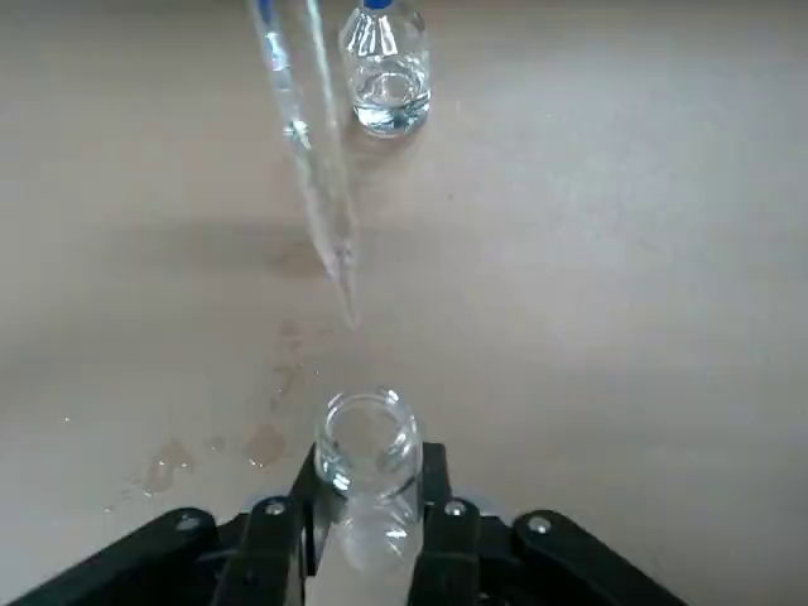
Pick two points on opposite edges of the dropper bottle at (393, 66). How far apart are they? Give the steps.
Actual span ≈ 5.6 cm
Endpoints: (346, 73), (428, 62)
Span in pixels = sqrt((428 - 346)^2 + (73 - 62)^2) = 83 px
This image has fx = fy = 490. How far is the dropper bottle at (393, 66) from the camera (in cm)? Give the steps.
Distance from the camera = focal length * actual span / span in pixels = 490 * 5.6 / 83 = 33.1 cm
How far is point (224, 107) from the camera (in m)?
0.38
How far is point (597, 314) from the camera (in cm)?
28.5
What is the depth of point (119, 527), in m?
0.26
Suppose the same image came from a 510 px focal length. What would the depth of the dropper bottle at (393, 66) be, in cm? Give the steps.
Distance from the camera = focal length * actual span / span in pixels = 510 * 5.6 / 83 = 34.4 cm
